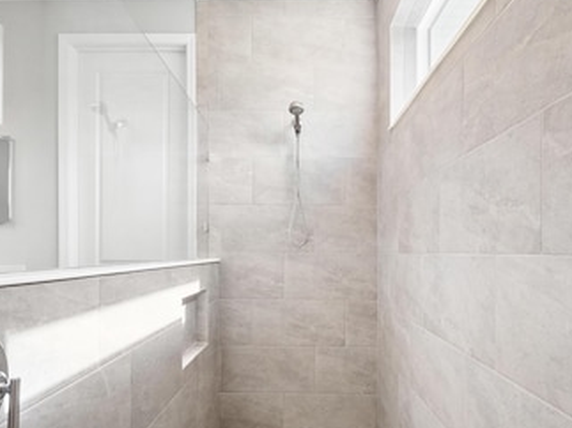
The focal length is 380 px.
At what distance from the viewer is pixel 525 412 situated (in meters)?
0.63

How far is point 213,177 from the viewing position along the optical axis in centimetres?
214

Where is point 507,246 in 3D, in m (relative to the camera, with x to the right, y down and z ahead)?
(0.43, 0.07, 0.72)

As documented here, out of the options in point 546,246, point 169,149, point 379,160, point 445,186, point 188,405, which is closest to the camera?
point 546,246

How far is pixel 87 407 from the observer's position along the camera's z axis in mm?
760

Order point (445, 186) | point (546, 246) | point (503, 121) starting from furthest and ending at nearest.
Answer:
point (445, 186) > point (503, 121) > point (546, 246)

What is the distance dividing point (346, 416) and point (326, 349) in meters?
0.37

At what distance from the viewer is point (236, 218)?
6.89 feet

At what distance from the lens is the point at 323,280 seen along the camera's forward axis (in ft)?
6.66

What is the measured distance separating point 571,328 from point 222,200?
1767 mm

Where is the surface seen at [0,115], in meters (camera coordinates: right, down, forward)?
(-0.69, -0.23, 0.99)

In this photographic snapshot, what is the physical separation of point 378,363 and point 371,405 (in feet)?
0.81

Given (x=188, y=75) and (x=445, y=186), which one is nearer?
(x=445, y=186)

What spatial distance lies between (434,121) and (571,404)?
0.85m

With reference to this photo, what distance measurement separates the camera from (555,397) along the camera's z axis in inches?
22.0

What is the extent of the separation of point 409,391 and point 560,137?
107 centimetres

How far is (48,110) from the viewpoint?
3.65 feet

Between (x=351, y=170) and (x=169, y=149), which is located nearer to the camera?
(x=169, y=149)

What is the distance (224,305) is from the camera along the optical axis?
2.05m

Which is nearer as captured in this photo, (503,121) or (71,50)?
(503,121)

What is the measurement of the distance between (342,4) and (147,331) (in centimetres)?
199

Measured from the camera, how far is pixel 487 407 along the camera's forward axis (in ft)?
2.49

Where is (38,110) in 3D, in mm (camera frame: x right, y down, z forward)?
(-654, -262, 1084)
